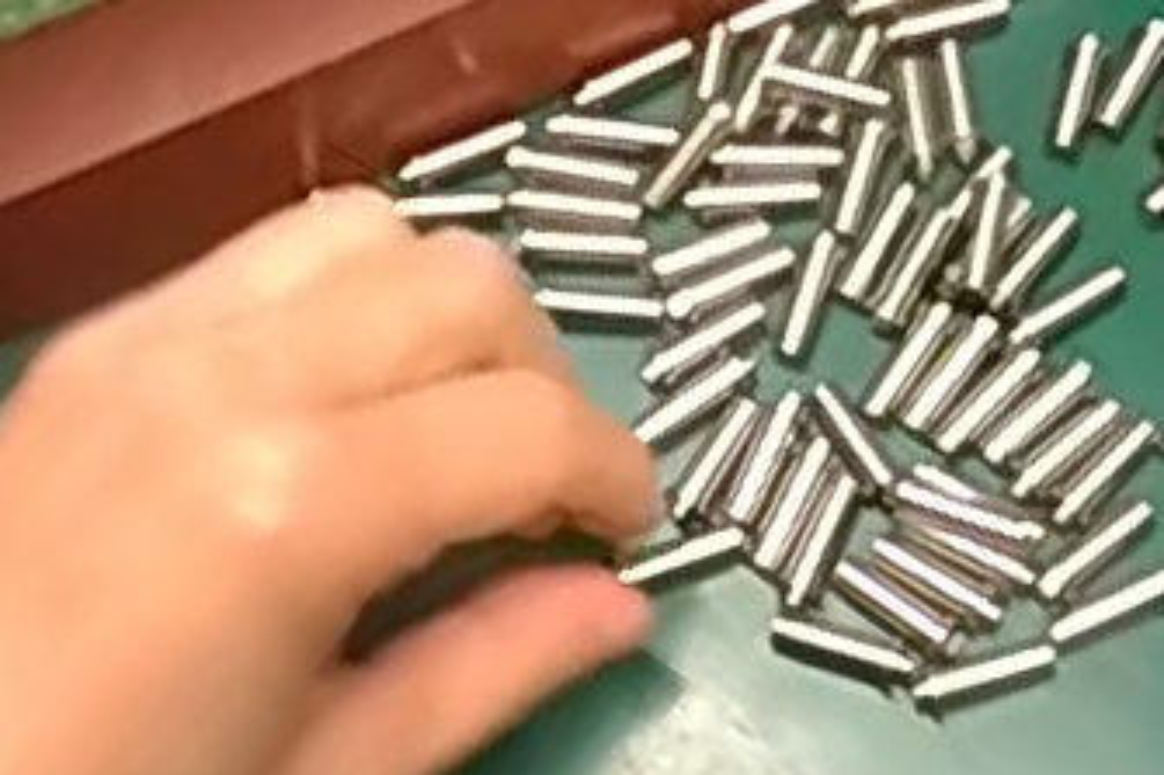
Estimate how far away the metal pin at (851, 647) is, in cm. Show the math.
Endpoints: (769, 630), (916, 676)
Real size ≈ 2.2 cm
Size in pixels = sqrt((916 - 769)^2 + (676 - 630)^2) = 154 px
Focal length ≈ 2120 px
Distance from the camera = focal length * real size / size in pixels = 2120 * 2.2 / 154 = 30.3 cm
